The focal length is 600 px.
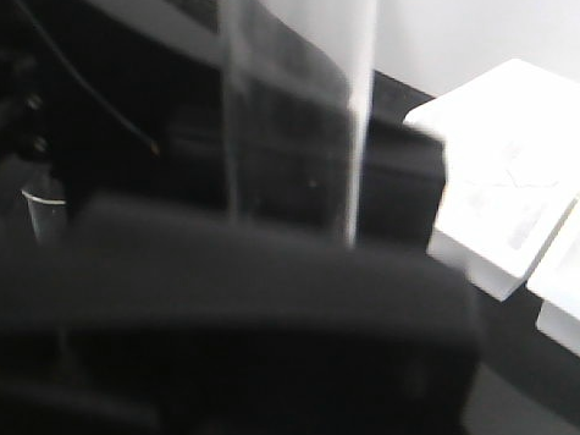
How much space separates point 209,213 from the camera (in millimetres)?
115

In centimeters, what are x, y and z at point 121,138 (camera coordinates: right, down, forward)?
(-3.5, -1.6, 12.3)

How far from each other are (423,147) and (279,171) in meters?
0.040

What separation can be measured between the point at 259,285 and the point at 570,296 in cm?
45.8

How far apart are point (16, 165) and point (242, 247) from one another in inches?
3.83

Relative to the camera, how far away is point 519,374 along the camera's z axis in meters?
0.488

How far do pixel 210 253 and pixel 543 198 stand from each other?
650mm

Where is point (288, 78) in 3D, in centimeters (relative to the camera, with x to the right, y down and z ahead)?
(0.0, -2.0, 8.4)

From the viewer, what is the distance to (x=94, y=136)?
0.414ft

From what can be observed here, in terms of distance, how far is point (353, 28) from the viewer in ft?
0.274

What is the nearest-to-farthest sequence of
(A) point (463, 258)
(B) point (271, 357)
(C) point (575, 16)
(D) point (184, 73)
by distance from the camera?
(B) point (271, 357), (D) point (184, 73), (A) point (463, 258), (C) point (575, 16)

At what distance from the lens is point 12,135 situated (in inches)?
5.40

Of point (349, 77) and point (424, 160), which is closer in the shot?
point (349, 77)

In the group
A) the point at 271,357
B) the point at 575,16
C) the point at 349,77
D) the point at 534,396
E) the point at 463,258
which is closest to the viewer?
the point at 271,357

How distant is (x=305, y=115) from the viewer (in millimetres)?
87

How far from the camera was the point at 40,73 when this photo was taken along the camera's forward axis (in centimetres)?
12.6

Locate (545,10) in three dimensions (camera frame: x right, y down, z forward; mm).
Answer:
(278, -226, 650)

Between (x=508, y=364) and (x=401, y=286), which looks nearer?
(x=401, y=286)

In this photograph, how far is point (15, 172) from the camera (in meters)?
0.142

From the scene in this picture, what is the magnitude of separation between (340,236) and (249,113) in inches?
0.94

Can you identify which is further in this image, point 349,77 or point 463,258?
point 463,258

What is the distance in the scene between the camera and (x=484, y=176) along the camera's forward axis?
65.6 centimetres

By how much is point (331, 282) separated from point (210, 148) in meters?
0.056
